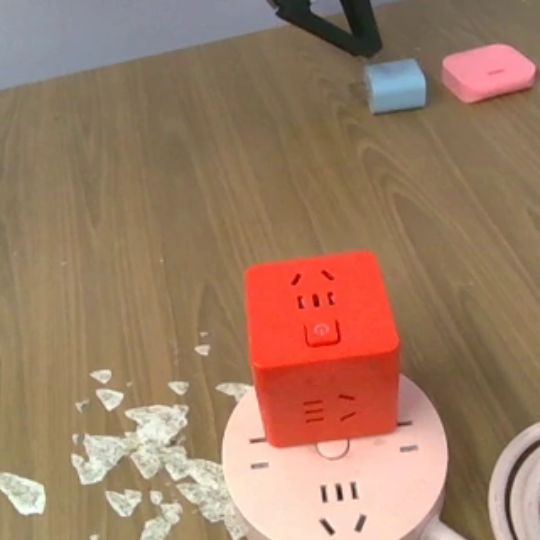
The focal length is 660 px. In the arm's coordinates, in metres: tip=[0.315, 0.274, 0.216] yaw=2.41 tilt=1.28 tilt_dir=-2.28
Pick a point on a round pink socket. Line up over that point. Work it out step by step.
Round pink socket: pixel (336, 512)
Going straight down, the gripper lands: below the picture
Gap right in the picture ≈ 0.011 m
Gap up in the picture ≈ 0.081 m
Picture right, in the arm's axes = (cos(yaw), sin(yaw)) = (cos(2.41), sin(2.41)) = (-0.744, 0.668)
Picture up, in the arm's axes = (-sin(yaw), cos(yaw)) = (-0.668, -0.744)
Move = gap right × picture right + gap up × picture up = 0.011 × (-0.744, 0.668) + 0.081 × (-0.668, -0.744) = (-0.062, -0.053) m
Goal = tip + move = (0.315, 0.274) + (-0.062, -0.053) = (0.253, 0.221) m
Distance to move = √((-0.062)² + (-0.053)²) = 0.082 m
Lined up before moving (within 0.02 m)? 0.082 ≥ 0.02, so no
